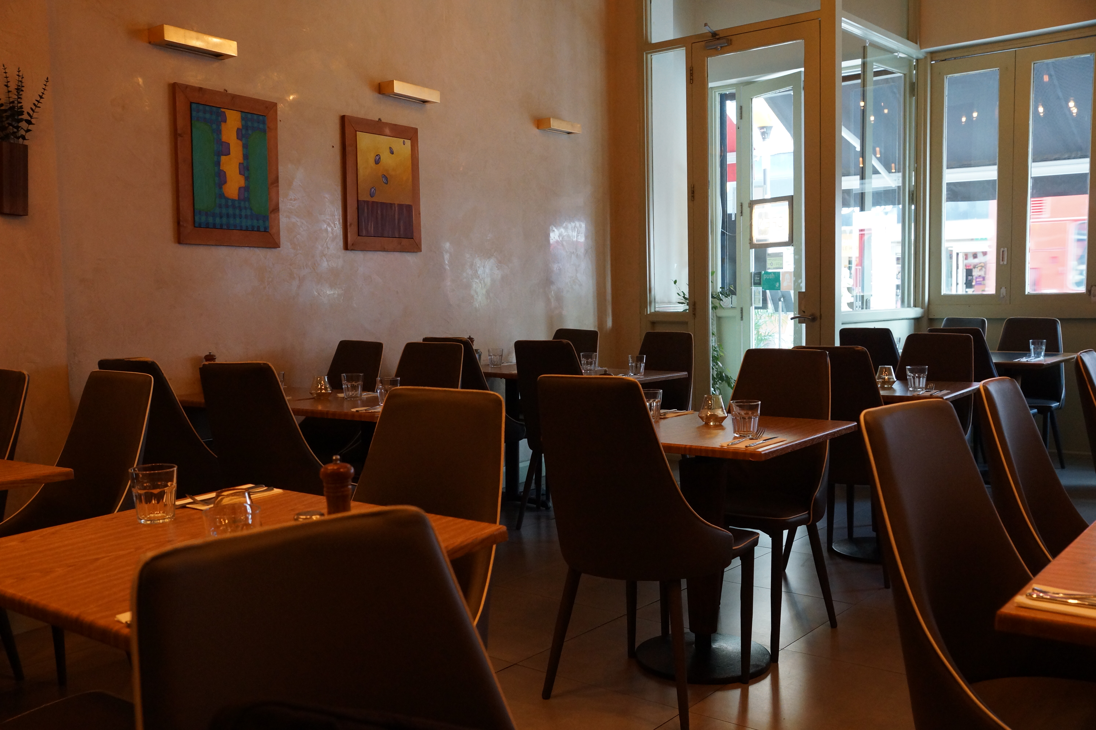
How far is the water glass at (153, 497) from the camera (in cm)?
185.7
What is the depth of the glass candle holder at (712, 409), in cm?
328.0
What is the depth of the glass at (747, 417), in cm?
282.1
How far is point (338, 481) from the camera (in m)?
1.809
